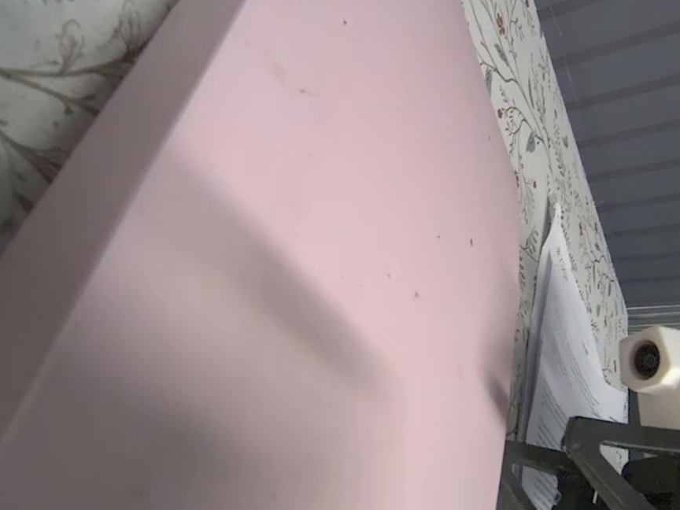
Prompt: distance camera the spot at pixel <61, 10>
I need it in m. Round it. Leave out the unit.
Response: 0.12

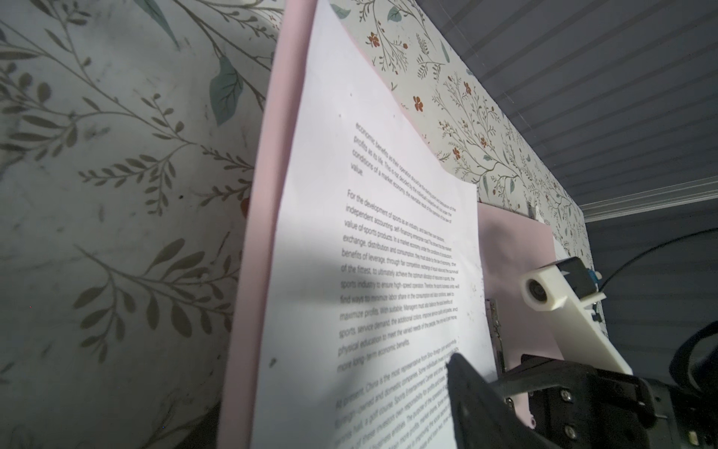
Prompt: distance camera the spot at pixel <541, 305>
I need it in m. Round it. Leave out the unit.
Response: 0.22

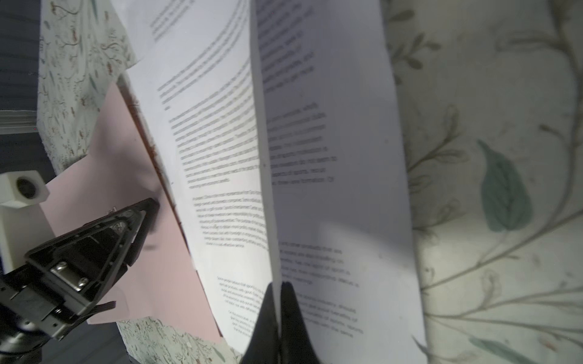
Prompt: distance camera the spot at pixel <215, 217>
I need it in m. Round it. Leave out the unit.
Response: 0.19

